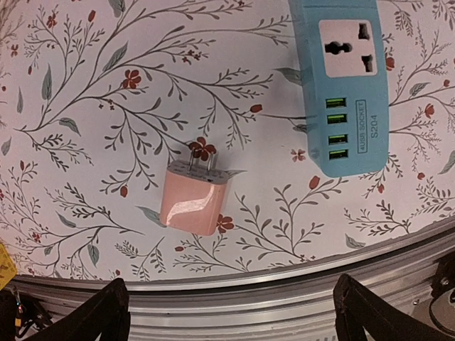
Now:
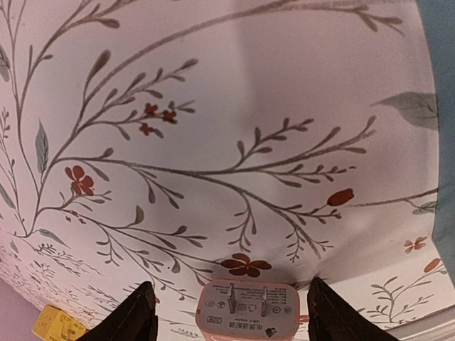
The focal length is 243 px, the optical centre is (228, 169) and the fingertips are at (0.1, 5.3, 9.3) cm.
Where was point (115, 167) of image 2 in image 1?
[159, 74]
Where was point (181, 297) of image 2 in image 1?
[147, 185]
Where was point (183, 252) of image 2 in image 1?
[169, 134]
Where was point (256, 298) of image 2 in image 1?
[203, 169]
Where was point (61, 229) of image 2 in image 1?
[86, 116]
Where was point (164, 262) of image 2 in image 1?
[153, 143]
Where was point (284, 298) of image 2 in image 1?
[219, 173]
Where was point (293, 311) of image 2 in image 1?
[224, 178]
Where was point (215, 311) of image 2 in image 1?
[178, 168]
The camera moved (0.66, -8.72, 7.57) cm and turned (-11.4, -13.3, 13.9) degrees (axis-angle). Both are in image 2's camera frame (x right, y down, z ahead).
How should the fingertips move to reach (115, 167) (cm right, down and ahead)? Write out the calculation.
Same point in image 1: (159, 74)
Lens distortion: too large to triangulate
Estimated depth: about 7.5 cm
Right of the camera: about -3.7 cm
Down from the camera: about -0.1 cm
From the fingertips = (right, down, depth) - fingertips = (-3.7, -0.1, 7.5) - (0.1, 5.3, 9.3) = (-3.8, -5.4, -1.8) cm
Between the fingers? no
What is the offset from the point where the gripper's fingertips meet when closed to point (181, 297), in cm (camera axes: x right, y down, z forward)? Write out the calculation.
Same point in image 1: (147, 185)
Lens distortion: too large to triangulate
Estimated depth: about 12.1 cm
Right of the camera: about -2.6 cm
Down from the camera: about 7.2 cm
From the fingertips = (right, down, depth) - fingertips = (-2.6, 7.2, 12.1) - (0.1, 5.3, 9.3) = (-2.7, 1.9, 2.8) cm
Between the fingers? no
